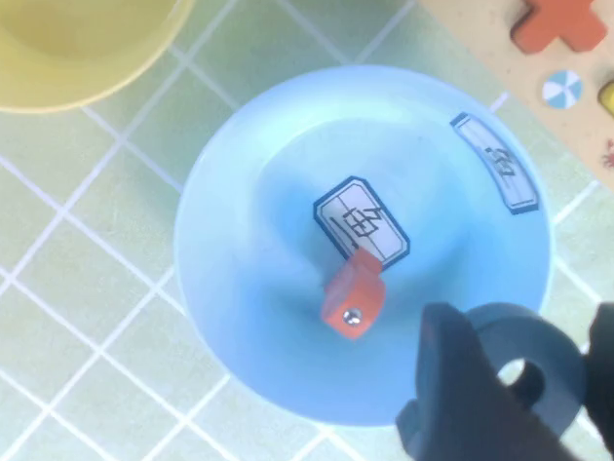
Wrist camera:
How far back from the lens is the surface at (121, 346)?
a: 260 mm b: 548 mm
a

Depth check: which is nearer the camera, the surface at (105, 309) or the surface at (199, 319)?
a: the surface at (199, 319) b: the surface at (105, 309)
a

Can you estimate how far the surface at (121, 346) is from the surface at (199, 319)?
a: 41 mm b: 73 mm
b

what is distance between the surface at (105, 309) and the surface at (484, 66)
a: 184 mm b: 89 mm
a

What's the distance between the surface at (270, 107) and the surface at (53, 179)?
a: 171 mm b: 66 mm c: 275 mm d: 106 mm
d

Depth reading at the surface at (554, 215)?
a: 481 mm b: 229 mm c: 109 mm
b

